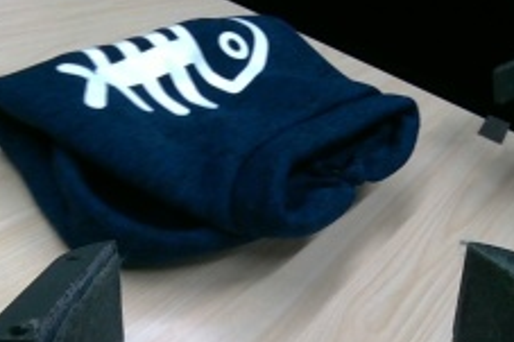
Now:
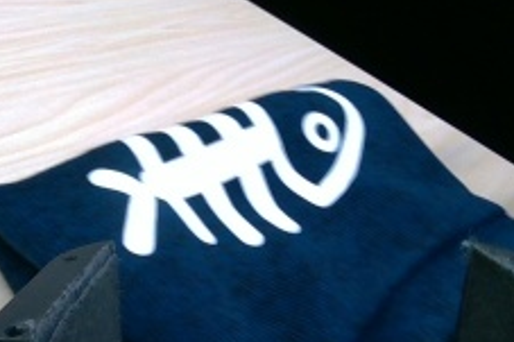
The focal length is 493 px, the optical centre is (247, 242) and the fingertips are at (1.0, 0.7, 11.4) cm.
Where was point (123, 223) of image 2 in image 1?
[83, 92]
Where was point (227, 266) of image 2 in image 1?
[161, 122]
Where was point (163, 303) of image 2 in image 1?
[113, 131]
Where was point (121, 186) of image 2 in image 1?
[80, 73]
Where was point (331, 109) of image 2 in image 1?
[241, 30]
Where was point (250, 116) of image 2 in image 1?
[176, 33]
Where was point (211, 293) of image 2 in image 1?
[149, 131]
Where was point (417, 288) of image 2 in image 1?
[299, 127]
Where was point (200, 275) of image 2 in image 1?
[140, 122]
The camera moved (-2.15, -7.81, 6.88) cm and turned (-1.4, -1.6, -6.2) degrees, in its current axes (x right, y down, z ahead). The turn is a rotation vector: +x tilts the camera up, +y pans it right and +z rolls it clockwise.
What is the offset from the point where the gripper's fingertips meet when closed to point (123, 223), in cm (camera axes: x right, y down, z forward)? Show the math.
Same point in image 1: (83, 92)
Lens distortion: small
With the camera's turn undone = (83, 92) rotated by (1.4, 1.6, 6.2) degrees = (115, 64)
Parallax in y = 64 - 223 = -159 px
Pixels from centre = 64 - 242 = -178 px
Depth = (focal length * move down - pixels from centre * move ahead) / parallax = (493 * (-7.81) - (-178) * 6.88) / (-159) = (-3850.33 - (-1224.64)) / (-159) = -2625.69 / (-159) = 16.5 cm
Right of the camera = (x - centre x) * depth / focal length = (123 - 247) * 16.5 / 493 = -4.2 cm
Down from the camera = (y - centre y) * depth / focal length = (223 - 242) * 16.5 / 493 = -0.6 cm
From the fingertips = (right, down, depth) - fingertips = (-4.2, -0.6, 16.5) - (1.0, 0.7, 11.4) = (-5.2, -1.3, 5.1) cm
Would closing now pinch that exact spot? no
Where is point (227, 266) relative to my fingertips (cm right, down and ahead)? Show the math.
Same point in image 1: (161, 122)
Lens distortion: small
With the camera's turn undone = (161, 122) rotated by (1.4, 1.6, 6.2) degrees = (189, 102)
Parallax in y = 102 - 266 = -164 px
Pixels from centre = 102 - 242 = -140 px
Depth = (focal length * move down - pixels from centre * move ahead) / parallax = (493 * (-7.81) - (-140) * 6.88) / (-164) = (-3850.33 - (-963.2)) / (-164) = -2887.13 / (-164) = 17.6 cm
Right of the camera = (x - centre x) * depth / focal length = (227 - 247) * 17.6 / 493 = -0.7 cm
Down from the camera = (y - centre y) * depth / focal length = (266 - 242) * 17.6 / 493 = 0.9 cm
From the fingertips = (right, down, depth) - fingertips = (-0.7, 0.9, 17.6) - (1.0, 0.7, 11.4) = (-1.7, 0.2, 6.2) cm
Would closing now pinch that exact spot? no
